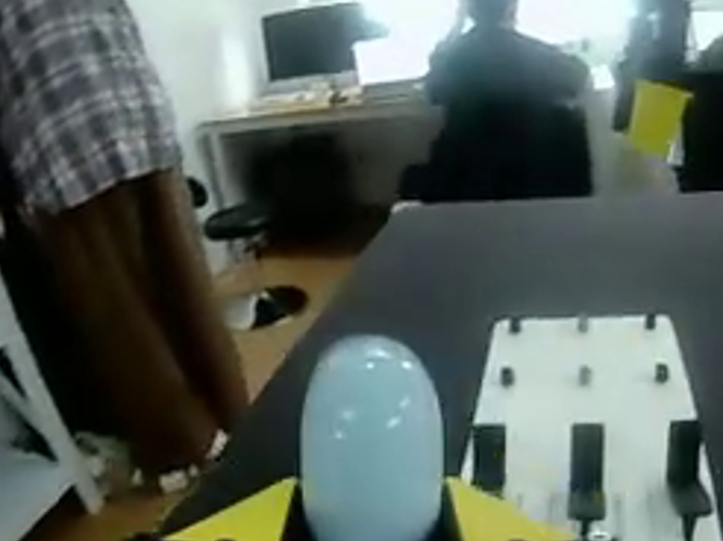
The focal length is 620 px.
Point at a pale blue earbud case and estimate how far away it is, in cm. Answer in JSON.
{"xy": [371, 468], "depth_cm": 10.1}
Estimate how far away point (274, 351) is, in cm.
207.7
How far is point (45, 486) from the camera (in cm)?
128.7
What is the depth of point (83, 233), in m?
1.206
